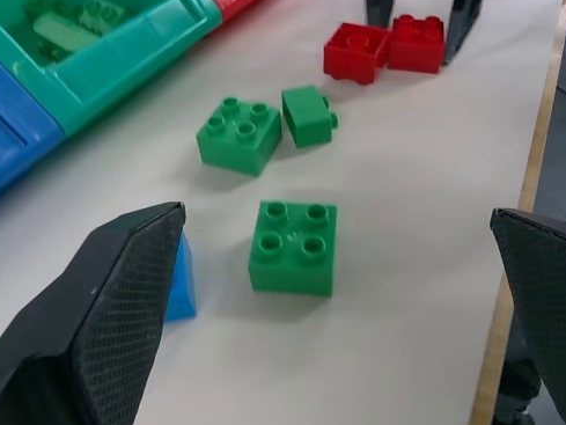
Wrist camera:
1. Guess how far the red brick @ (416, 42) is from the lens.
10.1in
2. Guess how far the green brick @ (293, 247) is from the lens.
6.7in
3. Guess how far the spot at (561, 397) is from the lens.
3.0in
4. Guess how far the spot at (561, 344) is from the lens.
3.0in
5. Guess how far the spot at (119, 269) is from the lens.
2.8in
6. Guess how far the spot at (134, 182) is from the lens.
8.8in
